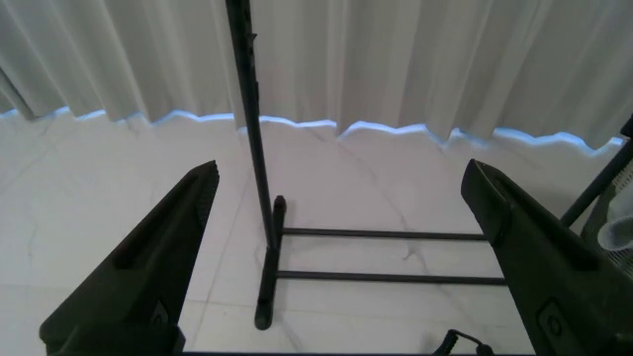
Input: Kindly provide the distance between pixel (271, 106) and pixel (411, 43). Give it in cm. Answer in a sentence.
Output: The distance from pixel (271, 106) to pixel (411, 43) is 59.7 centimeters.
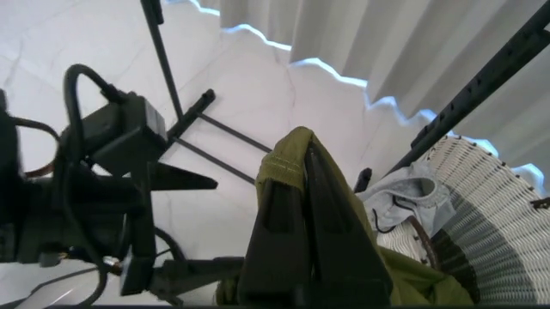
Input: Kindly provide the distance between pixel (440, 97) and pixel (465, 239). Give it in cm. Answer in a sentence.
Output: The distance from pixel (440, 97) to pixel (465, 239) is 63.3 centimeters.
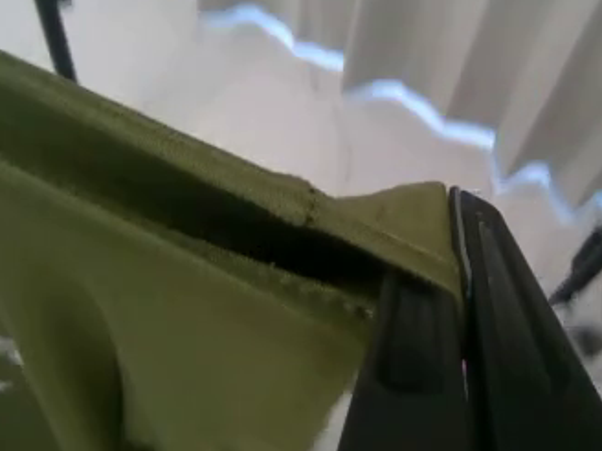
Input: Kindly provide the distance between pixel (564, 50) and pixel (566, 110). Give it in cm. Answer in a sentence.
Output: The distance from pixel (564, 50) to pixel (566, 110) is 13.4 centimeters.
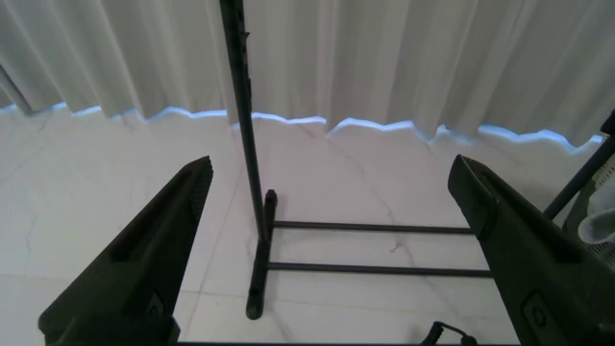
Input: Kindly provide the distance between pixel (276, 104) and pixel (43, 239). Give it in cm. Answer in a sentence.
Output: The distance from pixel (276, 104) to pixel (43, 239) is 92.3 centimeters.
